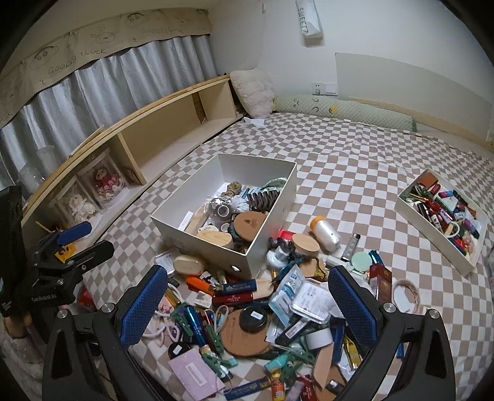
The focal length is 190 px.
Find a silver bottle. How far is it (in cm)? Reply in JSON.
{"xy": [326, 233], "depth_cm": 39.2}
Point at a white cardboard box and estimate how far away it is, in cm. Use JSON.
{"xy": [213, 247], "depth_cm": 33.7}
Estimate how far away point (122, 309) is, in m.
0.06
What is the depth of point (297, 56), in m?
0.87
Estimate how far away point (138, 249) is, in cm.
48.0
